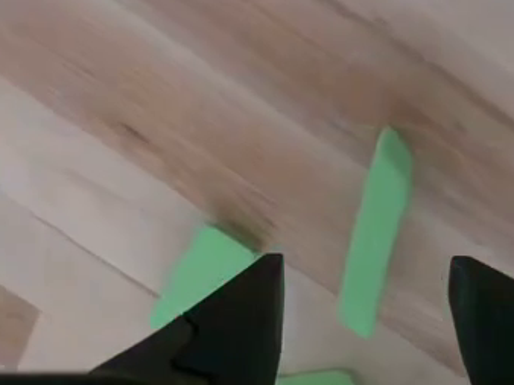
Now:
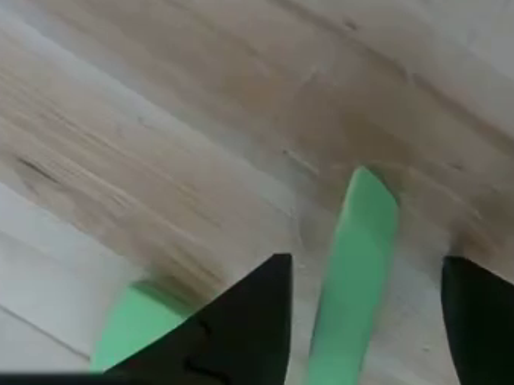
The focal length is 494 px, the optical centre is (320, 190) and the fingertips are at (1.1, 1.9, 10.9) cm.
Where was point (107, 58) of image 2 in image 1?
[202, 49]
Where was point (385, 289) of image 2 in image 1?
[404, 226]
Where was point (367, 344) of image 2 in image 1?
[387, 274]
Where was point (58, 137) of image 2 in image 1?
[156, 107]
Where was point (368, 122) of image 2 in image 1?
[394, 95]
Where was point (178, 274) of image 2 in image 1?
[240, 219]
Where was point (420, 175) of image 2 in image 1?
[431, 135]
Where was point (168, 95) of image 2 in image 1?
[245, 75]
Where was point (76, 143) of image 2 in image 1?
[170, 112]
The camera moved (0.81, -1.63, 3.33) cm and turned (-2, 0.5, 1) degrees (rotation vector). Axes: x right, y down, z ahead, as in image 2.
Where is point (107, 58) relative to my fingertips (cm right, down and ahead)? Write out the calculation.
Same point in image 1: (202, 49)
Lens distortion: small
With the camera's turn undone = (202, 49) rotated by (2, -0.5, -1) degrees = (194, 32)
Parallax in x = 194 − 107 = 87 px
Pixels from centre = 194 − 320 = -126 px
Depth = (focal length × move right − pixels from centre × move ahead) / parallax = (494 × 0.81 − (-126) × 3.33) / 87 = (400.14 − (-419.58)) / 87 = 819.72 / 87 = 9.4 cm
Right of the camera = (x − centre x) × depth / focal length = (107 − 320) × 9.4 / 494 = -4.1 cm
Down from the camera = (y − centre y) × depth / focal length = (58 − 190) × 9.4 / 494 = -2.5 cm
Offset = (right, down, depth) − fingertips = (-4.1, -2.5, 9.4) − (1.1, 1.9, 10.9) = (-5.2, -4.4, -1.5) cm
Is that point where the fingertips would close? no
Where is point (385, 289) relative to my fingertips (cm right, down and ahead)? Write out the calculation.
Same point in image 1: (404, 226)
Lens distortion: small
With the camera's turn undone = (404, 226) rotated by (2, -0.5, -1) degrees = (400, 207)
Parallax in y = 207 − 289 = -82 px
Pixels from centre = 207 − 190 = 17 px
Depth = (focal length × move down − pixels from centre × move ahead) / parallax = (494 × (-1.63) − 17 × 3.33) / (-82) = (-805.22 − 56.61) / (-82) = -861.83 / (-82) = 10.5 cm
Right of the camera = (x − centre x) × depth / focal length = (385 − 320) × 10.5 / 494 = 1.4 cm
Down from the camera = (y − centre y) × depth / focal length = (289 − 190) × 10.5 / 494 = 2.1 cm
Offset = (right, down, depth) − fingertips = (1.4, 2.1, 10.5) − (1.1, 1.9, 10.9) = (0.3, 0.2, -0.4) cm
Is that point where the fingertips would close? yes
